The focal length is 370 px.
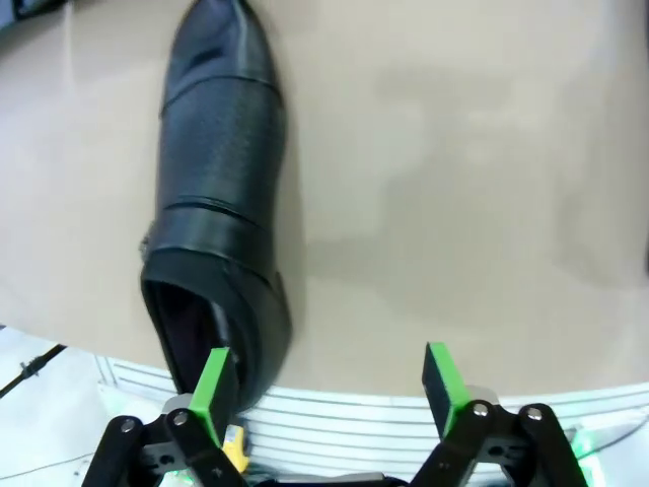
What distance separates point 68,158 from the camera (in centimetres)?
27.2

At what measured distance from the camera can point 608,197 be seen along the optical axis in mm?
199

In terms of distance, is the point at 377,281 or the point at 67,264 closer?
the point at 377,281

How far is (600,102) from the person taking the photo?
17.9cm

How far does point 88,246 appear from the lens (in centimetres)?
29.9

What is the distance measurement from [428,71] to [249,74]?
0.11 m

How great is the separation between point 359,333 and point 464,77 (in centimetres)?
19.4

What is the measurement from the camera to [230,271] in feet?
0.58

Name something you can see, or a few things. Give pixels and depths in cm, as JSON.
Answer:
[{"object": "shoe", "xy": [214, 194], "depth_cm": 18.2}]

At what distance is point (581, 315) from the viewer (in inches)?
9.13

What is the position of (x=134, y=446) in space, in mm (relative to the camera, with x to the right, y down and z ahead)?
(-52, 53, 81)

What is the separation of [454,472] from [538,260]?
199 millimetres

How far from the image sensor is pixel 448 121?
0.21 meters

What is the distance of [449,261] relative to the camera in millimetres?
240

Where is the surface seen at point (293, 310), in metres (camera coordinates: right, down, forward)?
(-0.024, 0.046, 0.276)

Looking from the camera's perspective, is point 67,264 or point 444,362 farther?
point 67,264

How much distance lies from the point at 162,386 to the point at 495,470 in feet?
1.85

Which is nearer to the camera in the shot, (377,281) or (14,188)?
(377,281)
